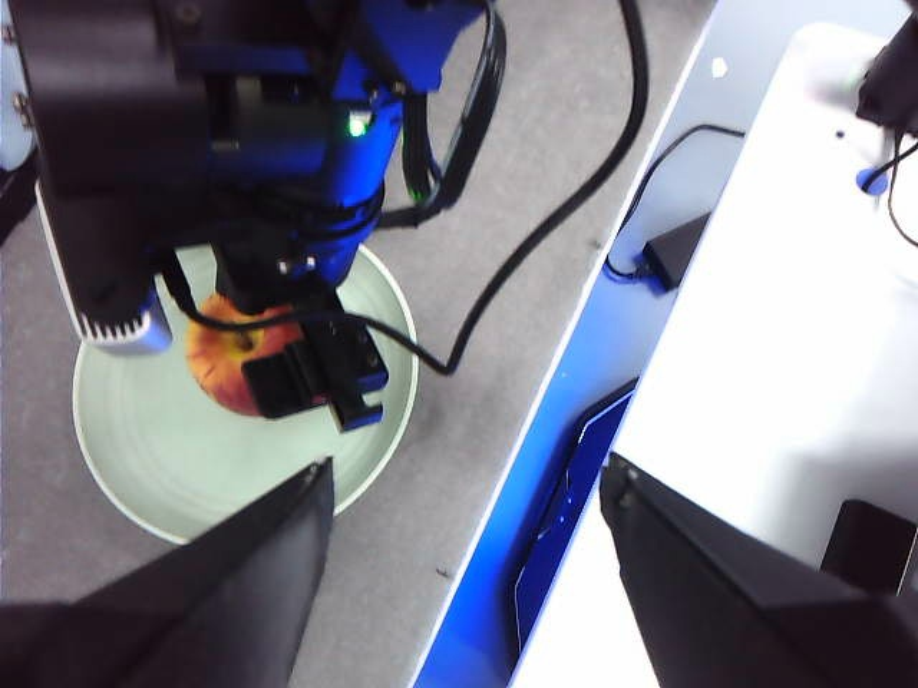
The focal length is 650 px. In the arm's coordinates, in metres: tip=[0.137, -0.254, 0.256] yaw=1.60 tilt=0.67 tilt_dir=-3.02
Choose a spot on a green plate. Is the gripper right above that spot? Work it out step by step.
Green plate: at (180, 462)
Spot straight below the gripper: (516, 545)
Offset right in the image ≈ -0.188 m
Offset up in the image ≈ 0.040 m
Image right, in the arm's axes = (cos(yaw), sin(yaw)) = (cos(1.60), sin(1.60)) = (-0.029, 1.000)
Image up, in the arm's axes = (-sin(yaw), cos(yaw)) = (-1.000, -0.029)
Move = offset right × image right + offset up × image up = -0.188 × (-0.029, 1.000) + 0.040 × (-1.000, -0.029) = (-0.035, -0.189) m
New position = tip + move = (0.137, -0.254) + (-0.035, -0.189) = (0.102, -0.443) m
Length of the move = √((-0.035)² + (-0.189)²) = 0.192 m
Lined up (within 0.02 m)? 0.192 ≥ 0.02, so no
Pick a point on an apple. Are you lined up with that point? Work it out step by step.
Apple: at (215, 354)
Spot straight below the gripper: (516, 545)
Offset right in the image ≈ -0.138 m
Offset up in the image ≈ 0.081 m
Image right, in the arm's axes = (cos(yaw), sin(yaw)) = (cos(1.60), sin(1.60)) = (-0.029, 1.000)
Image up, in the arm's axes = (-sin(yaw), cos(yaw)) = (-1.000, -0.029)
Move = offset right × image right + offset up × image up = -0.138 × (-0.029, 1.000) + 0.081 × (-1.000, -0.029) = (-0.077, -0.140) m
New position = tip + move = (0.137, -0.254) + (-0.077, -0.140) = (0.060, -0.394) m
Length of the move = √((-0.077)² + (-0.140)²) = 0.160 m
Lined up (within 0.02 m)? 0.160 ≥ 0.02, so no
